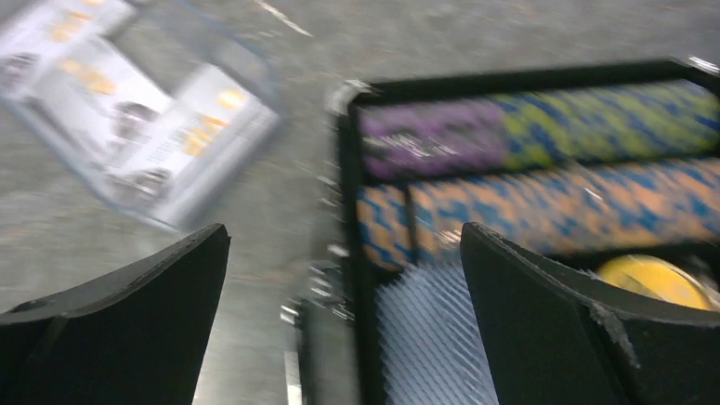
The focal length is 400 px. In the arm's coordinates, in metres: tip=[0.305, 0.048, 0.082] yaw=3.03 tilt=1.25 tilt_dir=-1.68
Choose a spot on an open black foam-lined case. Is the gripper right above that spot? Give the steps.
Open black foam-lined case: at (350, 193)
Spot straight below the gripper: (344, 249)
Offset right in the image ≈ 0.003 m
Offset up in the image ≈ 0.026 m
Image right, in the arm's axes = (cos(yaw), sin(yaw)) = (cos(3.03), sin(3.03)) = (-0.994, 0.111)
Image up, in the arm's axes = (-sin(yaw), cos(yaw)) = (-0.111, -0.994)
Move = offset right × image right + offset up × image up = 0.003 × (-0.994, 0.111) + 0.026 × (-0.111, -0.994) = (-0.006, -0.026) m
Target = tip + move = (0.305, 0.048) + (-0.006, -0.026) = (0.299, 0.022) m
Distance to move = √((-0.006)² + (-0.026)²) = 0.027 m
Lined up (within 0.02 m)? 0.027 ≥ 0.02, so no
